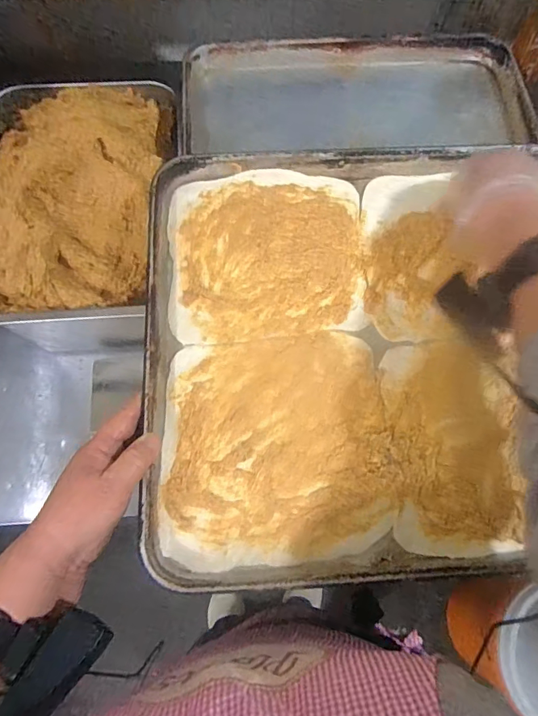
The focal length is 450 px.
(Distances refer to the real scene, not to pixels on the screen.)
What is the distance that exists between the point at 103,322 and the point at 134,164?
0.208 metres

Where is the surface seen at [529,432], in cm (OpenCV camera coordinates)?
(16.1, 4.6, 27.0)

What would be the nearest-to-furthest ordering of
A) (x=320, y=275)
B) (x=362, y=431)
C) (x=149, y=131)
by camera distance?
(x=362, y=431)
(x=320, y=275)
(x=149, y=131)

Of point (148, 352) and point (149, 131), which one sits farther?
point (149, 131)

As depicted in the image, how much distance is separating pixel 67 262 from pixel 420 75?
49.3 centimetres

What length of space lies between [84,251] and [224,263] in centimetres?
19.9

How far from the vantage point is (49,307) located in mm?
517

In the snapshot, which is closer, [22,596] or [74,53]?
[22,596]

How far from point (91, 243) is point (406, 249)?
363 mm

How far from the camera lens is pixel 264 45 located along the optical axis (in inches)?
22.24

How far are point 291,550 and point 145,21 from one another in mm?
895

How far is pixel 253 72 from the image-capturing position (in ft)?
1.843

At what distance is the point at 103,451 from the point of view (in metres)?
0.344

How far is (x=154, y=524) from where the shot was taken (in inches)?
13.64

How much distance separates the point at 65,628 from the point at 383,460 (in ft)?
0.857

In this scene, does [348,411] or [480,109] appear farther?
[480,109]

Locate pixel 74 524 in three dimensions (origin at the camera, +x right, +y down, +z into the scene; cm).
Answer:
(-13.7, 11.8, 31.2)

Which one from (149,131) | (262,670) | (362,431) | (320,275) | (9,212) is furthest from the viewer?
(149,131)

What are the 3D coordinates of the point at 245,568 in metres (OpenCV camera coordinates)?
(-0.018, 0.167, 0.345)

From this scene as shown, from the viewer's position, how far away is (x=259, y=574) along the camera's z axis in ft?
1.131

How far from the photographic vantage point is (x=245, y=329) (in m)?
0.411

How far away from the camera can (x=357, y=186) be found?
18.72 inches

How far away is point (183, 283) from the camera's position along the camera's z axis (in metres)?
0.431
